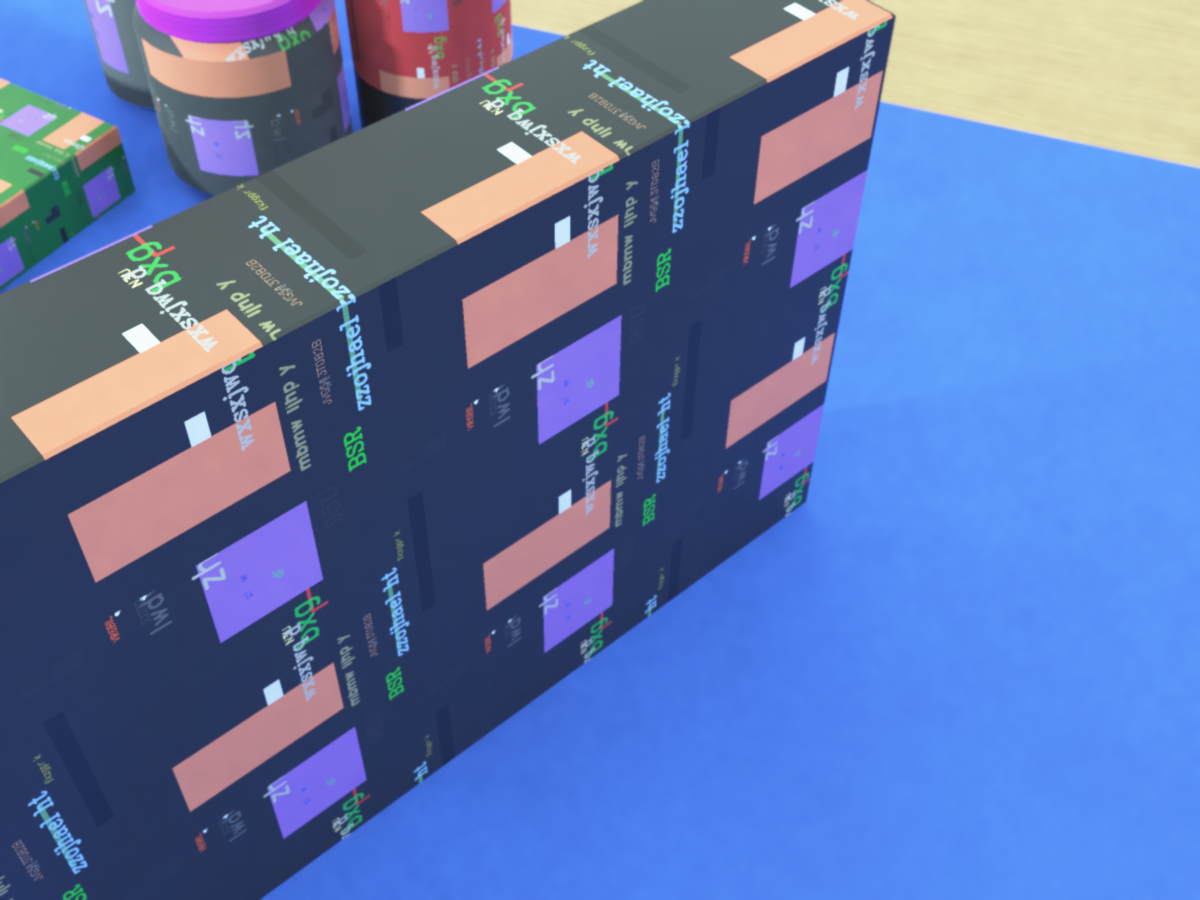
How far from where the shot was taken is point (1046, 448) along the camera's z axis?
0.559 metres

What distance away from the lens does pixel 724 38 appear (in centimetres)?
37.7

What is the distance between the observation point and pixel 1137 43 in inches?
81.89

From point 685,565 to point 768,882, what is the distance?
0.114 m

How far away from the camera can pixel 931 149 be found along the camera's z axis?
0.694 m

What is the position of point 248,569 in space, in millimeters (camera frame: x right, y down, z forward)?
(-83, 28, 334)

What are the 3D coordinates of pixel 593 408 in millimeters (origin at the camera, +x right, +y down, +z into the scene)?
(-2, -12, 397)

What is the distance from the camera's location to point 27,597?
0.953ft

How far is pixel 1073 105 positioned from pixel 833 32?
173.8 cm

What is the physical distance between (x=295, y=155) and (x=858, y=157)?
0.315m

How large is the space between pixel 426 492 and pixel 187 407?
87 millimetres

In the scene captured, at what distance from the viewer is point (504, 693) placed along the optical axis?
45.9 centimetres

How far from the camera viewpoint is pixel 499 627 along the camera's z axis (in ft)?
1.418

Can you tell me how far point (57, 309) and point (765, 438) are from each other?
0.252 metres

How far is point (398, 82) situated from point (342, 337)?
365mm

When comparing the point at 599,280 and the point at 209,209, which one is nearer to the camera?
the point at 209,209

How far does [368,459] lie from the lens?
1.119ft

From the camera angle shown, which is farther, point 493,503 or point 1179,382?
point 1179,382

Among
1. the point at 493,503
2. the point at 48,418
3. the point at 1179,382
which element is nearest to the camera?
the point at 48,418

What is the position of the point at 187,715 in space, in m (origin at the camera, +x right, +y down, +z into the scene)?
(-0.102, 0.066, 0.350)

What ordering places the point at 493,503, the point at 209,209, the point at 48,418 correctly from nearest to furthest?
the point at 48,418 < the point at 209,209 < the point at 493,503

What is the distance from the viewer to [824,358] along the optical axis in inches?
18.82

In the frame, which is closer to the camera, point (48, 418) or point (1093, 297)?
point (48, 418)
